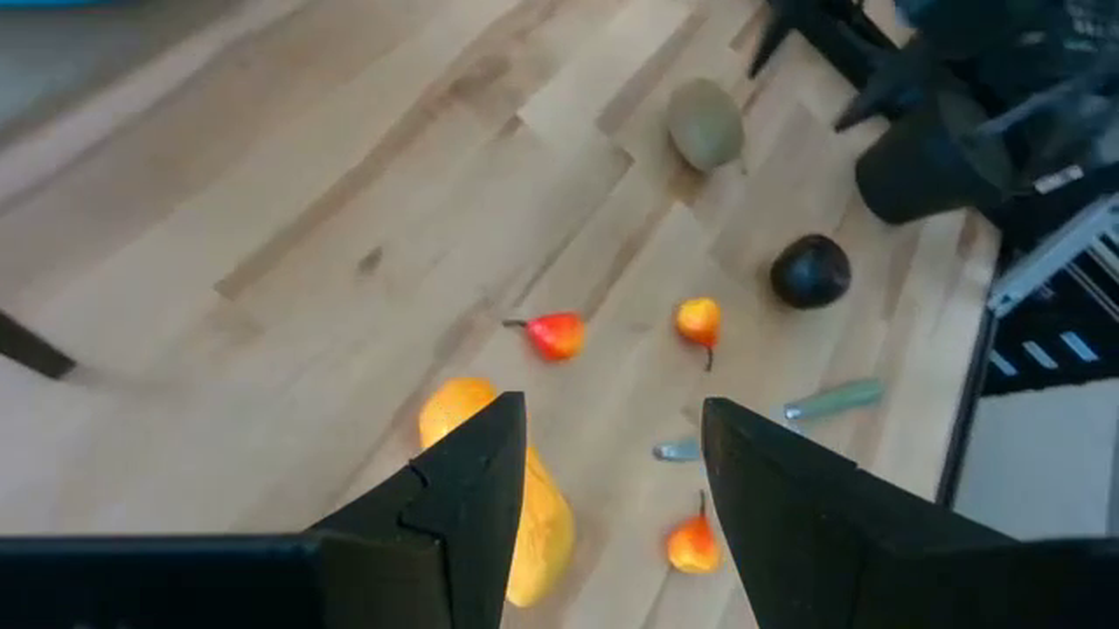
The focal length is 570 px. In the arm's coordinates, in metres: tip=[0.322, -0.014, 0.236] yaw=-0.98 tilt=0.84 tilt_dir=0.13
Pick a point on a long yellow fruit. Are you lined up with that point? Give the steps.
Long yellow fruit: at (464, 395)
Where the gripper would land if lowered vertically: (396, 500)
Error right in the image: about 0.021 m
Error up in the image: about 0.050 m
Image right, in the arm's axes = (cos(yaw), sin(yaw)) = (cos(-0.98), sin(-0.98)) = (0.557, -0.830)
Image up, in the arm's axes = (-sin(yaw), cos(yaw)) = (0.830, 0.557)
Move = error right * image right + error up * image up = 0.021 * (0.557, -0.830) + 0.050 * (0.830, 0.557) = (0.053, 0.010) m
Target = tip + move = (0.322, -0.014) + (0.053, 0.010) = (0.375, -0.004) m
Length of the move = sqrt(0.053^2 + 0.010^2) = 0.054 m
Lined up (within 0.02 m)? 0.054 >= 0.02, so no
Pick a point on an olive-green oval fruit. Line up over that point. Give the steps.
Olive-green oval fruit: at (705, 119)
Where the gripper would land if lowered vertically: (396, 500)
Error right in the image: about 0.204 m
Error up in the image: about 0.297 m
Image right, in the arm's axes = (cos(yaw), sin(yaw)) = (cos(-0.98), sin(-0.98)) = (0.557, -0.830)
Image up, in the arm's axes = (-sin(yaw), cos(yaw)) = (0.830, 0.557)
Move = error right * image right + error up * image up = 0.204 * (0.557, -0.830) + 0.297 * (0.830, 0.557) = (0.360, -0.004) m
Target = tip + move = (0.322, -0.014) + (0.360, -0.004) = (0.682, -0.018) m
Length of the move = sqrt(0.360^2 + (-0.004)^2) = 0.360 m
Lined up already (within 0.02 m)? 0.360 >= 0.02, so no
